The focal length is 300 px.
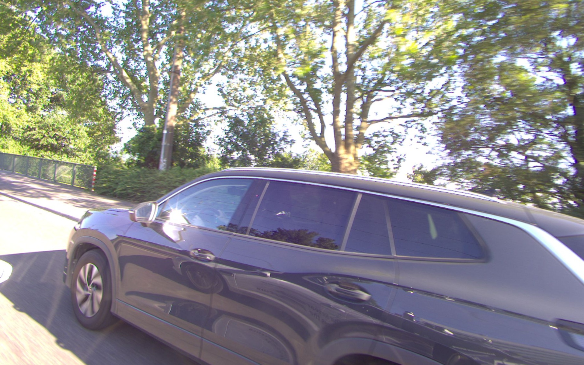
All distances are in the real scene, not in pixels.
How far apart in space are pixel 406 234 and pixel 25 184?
59.6ft

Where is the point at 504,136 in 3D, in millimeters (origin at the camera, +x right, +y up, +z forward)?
(6093, 1513, 8646)

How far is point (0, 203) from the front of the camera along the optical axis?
8900 millimetres

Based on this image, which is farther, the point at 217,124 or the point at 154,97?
the point at 217,124

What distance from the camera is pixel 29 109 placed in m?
40.4

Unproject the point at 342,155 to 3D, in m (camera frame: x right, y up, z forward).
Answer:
(1.79, 1.21, 10.84)

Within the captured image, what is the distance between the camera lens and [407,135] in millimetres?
14475

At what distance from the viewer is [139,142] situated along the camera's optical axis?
1389 cm

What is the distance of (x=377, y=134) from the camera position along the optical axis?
15280 millimetres

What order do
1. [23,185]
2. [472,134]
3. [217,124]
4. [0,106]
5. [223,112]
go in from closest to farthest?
[472,134]
[23,185]
[223,112]
[217,124]
[0,106]

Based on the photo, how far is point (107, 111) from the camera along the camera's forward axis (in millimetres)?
20574

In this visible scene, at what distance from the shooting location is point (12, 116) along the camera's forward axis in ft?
112

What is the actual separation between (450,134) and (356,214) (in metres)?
8.61

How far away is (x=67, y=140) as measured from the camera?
46324 millimetres

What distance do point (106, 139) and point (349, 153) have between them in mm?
18925

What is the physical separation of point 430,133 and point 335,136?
314 cm

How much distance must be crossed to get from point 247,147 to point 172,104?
13.4ft

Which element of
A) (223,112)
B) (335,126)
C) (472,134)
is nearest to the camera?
(472,134)

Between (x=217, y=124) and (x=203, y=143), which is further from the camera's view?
(x=217, y=124)

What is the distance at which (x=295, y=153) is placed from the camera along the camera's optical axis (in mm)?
14251

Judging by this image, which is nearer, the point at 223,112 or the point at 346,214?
the point at 346,214

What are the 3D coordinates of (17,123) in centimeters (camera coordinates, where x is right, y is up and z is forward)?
(-3193, 756, 3478)

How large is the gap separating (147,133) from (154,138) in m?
0.52
